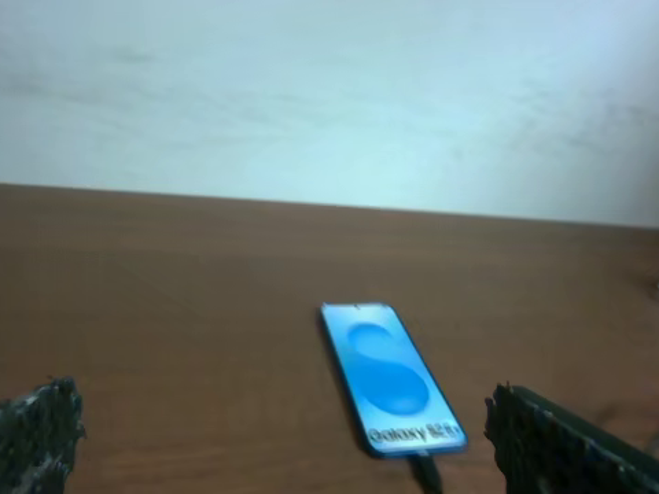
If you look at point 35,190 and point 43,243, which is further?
point 35,190

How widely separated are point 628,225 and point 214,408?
32.18 inches

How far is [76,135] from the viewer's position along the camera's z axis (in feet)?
1.714

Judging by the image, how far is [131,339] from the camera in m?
0.349

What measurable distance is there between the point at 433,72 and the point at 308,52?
0.170m

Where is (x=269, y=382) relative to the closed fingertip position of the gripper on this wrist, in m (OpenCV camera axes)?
(-0.038, 0.071, 0.247)

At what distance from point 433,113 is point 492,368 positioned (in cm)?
36.4

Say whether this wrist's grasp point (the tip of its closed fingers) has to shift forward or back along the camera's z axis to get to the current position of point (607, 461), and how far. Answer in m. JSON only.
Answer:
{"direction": "back", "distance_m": 0.026}

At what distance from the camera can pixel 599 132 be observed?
712 mm

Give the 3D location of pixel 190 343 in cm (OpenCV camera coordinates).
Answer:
(-11.5, 8.0, 35.9)

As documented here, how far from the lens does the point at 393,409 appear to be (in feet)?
1.091

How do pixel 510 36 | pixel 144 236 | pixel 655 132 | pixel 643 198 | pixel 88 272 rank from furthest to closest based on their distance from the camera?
pixel 643 198 > pixel 655 132 > pixel 510 36 > pixel 144 236 > pixel 88 272

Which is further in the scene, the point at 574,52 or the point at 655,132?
the point at 655,132

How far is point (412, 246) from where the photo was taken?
0.596 m

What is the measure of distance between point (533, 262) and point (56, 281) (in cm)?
57.1

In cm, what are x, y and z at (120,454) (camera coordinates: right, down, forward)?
(-13.0, 12.9, 26.4)

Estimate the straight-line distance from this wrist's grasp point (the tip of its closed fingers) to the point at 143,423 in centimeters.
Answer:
23.9

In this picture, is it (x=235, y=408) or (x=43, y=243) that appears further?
(x=43, y=243)

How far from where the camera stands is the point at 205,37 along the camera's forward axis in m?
0.506

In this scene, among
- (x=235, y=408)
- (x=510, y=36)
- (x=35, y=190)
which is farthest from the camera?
(x=510, y=36)

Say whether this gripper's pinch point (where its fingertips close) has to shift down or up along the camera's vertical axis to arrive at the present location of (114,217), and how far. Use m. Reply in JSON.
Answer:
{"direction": "up", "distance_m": 0.069}

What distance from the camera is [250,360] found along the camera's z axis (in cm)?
35.8

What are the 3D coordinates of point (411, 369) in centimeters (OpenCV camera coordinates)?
(6.6, 10.1, 37.4)

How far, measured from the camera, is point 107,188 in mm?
566

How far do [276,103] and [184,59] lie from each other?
0.122 meters

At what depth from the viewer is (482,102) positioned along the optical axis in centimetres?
63.6

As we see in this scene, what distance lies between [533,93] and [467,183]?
150 millimetres
